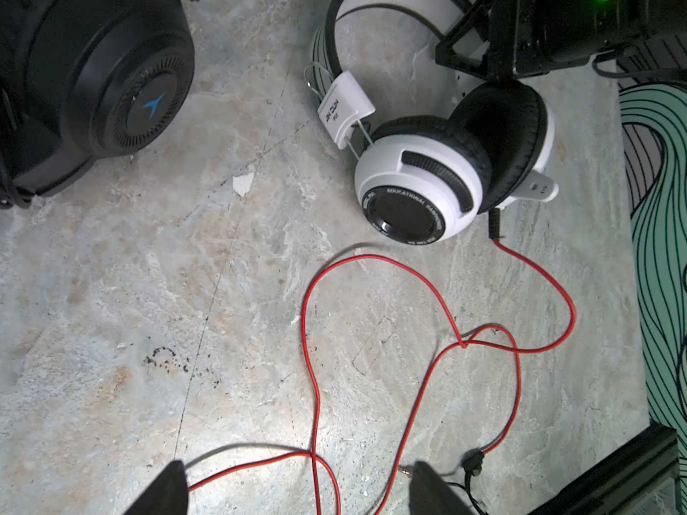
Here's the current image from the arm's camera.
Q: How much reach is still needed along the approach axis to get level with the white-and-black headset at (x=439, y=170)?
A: 17.2 cm
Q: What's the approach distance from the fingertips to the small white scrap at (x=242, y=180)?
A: 21.2 cm
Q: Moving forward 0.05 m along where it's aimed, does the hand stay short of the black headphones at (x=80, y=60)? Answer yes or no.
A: Yes
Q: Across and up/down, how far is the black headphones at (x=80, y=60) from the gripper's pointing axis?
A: 9.3 cm left; 10.4 cm up
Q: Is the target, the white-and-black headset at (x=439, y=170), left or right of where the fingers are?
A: Right
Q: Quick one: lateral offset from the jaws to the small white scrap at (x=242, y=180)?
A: 4.0 cm left
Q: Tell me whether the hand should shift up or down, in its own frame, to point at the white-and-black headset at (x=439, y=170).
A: Up
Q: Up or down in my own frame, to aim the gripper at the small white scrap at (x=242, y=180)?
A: Up
